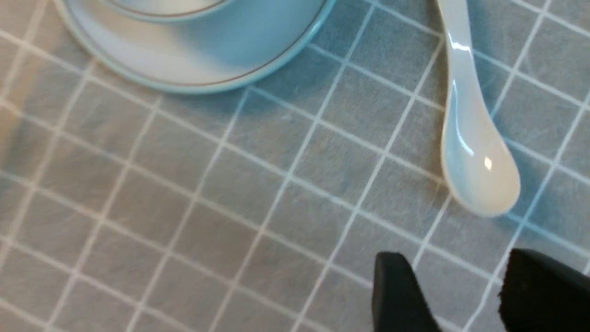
Distance of the point at (246, 230) from the lens? Give it in cm.
27.0 centimeters
Tell me the distance from the viewpoint to the point at (216, 95). Give it in cm.
26.9 centimeters
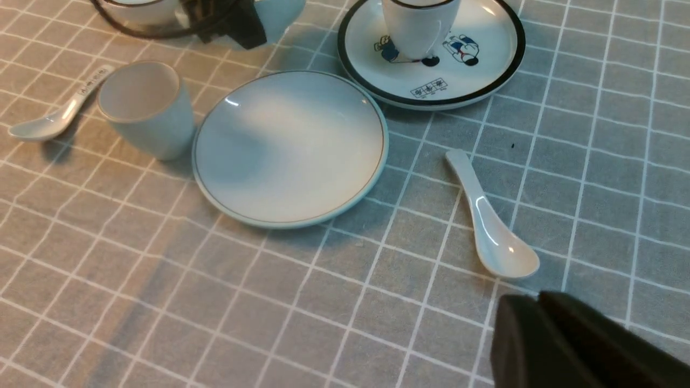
Distance of the point at (436, 40) from the lens? Give it in cm.
48.5 centimeters
Tell me the distance from the viewpoint to the point at (171, 206). Give it in cm.
44.5 centimeters
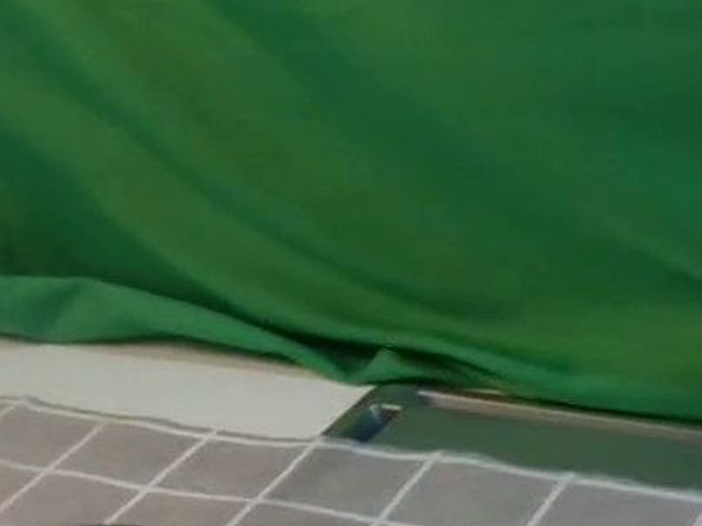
Distance of the point at (260, 227) from the lens? Give it in cm.
60.9 centimeters
Tell me the distance from the viewpoint to the point at (417, 267). Give it in cm.
57.7 centimeters
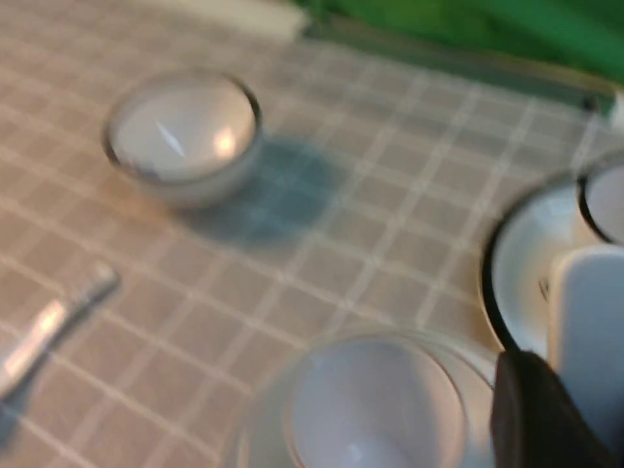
Distance of the point at (364, 219) from the lens? Give it in cm.
42.3 centimeters
Tell me the distance from the viewpoint to the point at (150, 441). Give it in cm.
33.6 centimeters
